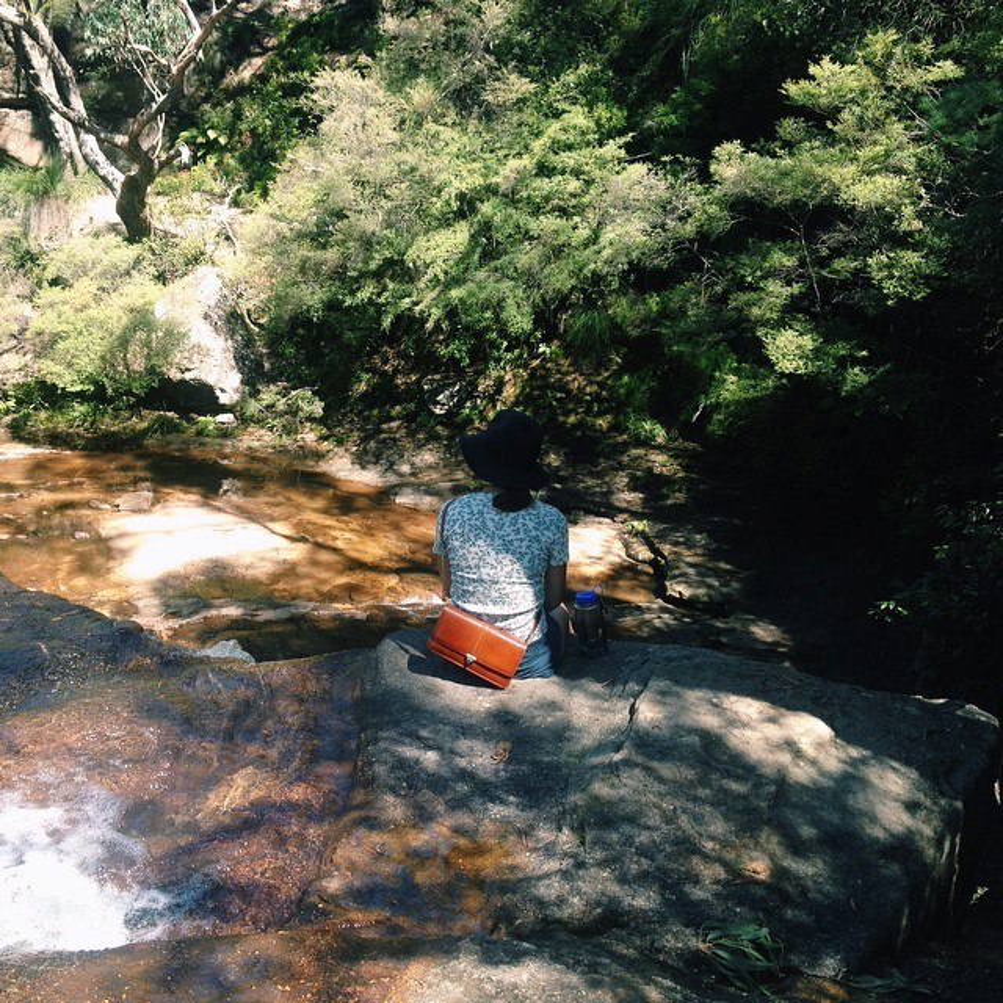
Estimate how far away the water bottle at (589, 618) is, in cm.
460.5
